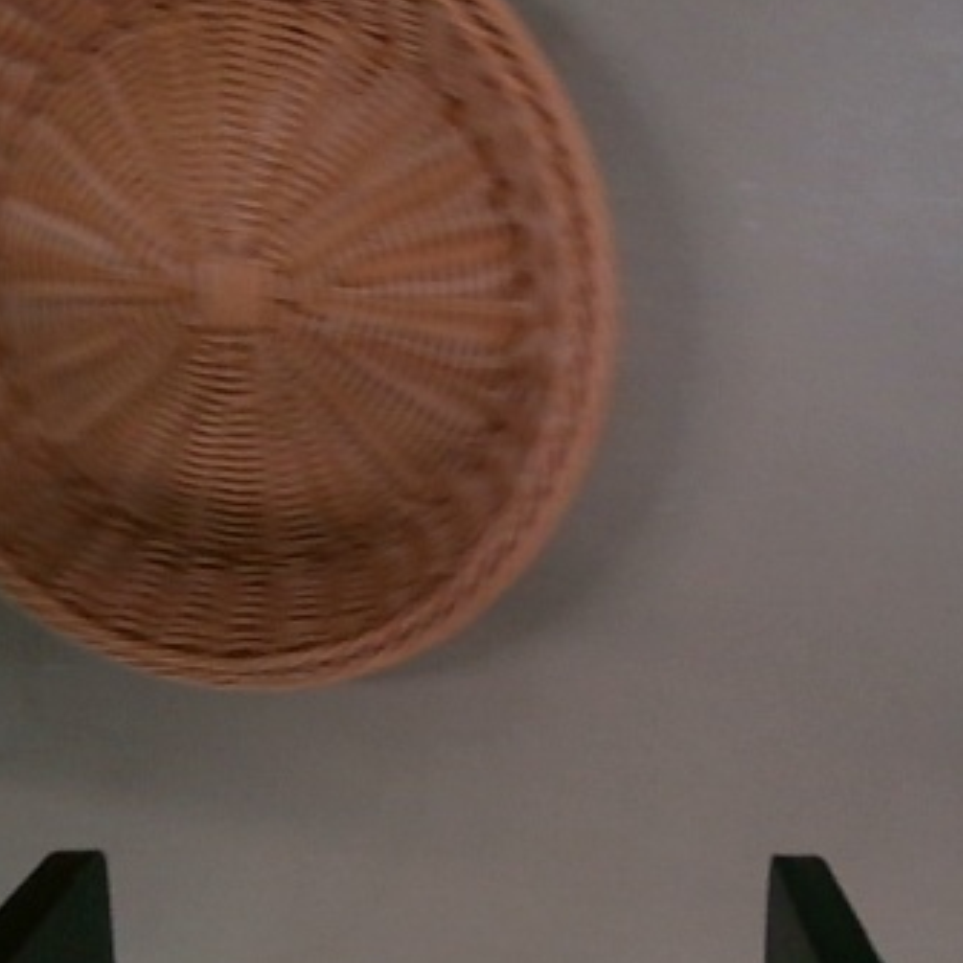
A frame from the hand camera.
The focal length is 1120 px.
fingers to the reddish-brown basket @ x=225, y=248 forward along the gripper's axis	286 millimetres
the reddish-brown basket lateral side vs the fingertips	Left
